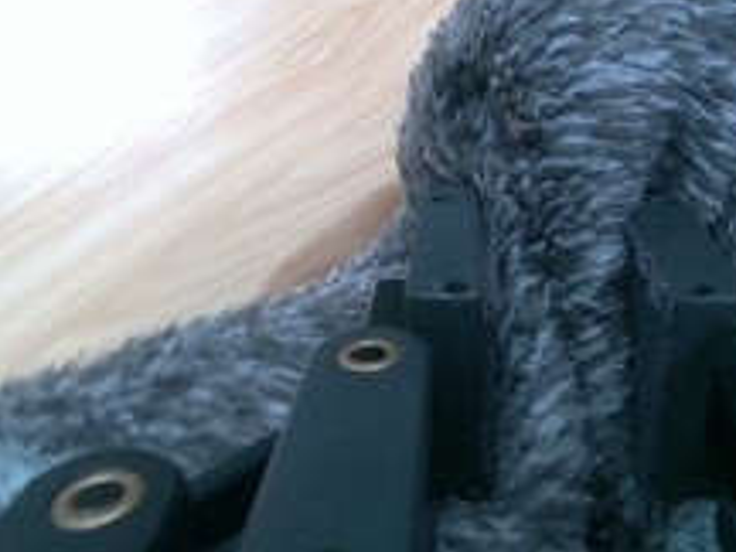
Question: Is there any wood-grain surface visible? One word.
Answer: Yes

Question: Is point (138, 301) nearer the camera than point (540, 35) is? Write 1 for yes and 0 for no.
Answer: 0

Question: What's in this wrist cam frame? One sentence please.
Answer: A black gripper is closing around a fold of grey fluffy fabric lying on a light wood-grain surface.

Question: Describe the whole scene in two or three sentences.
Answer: Grey, shaggy fabric fills the right side and runs along to the left, with a fold of it sitting between two black gripper fingers. Black linkage arms with brass-coloured rings show at the lower left. Behind is a pale wood-grain surface, washed out by bright light at the top left.

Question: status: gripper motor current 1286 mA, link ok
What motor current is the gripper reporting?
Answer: 1286 mA

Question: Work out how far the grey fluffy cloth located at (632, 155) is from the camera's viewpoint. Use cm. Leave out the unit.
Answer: 9.5

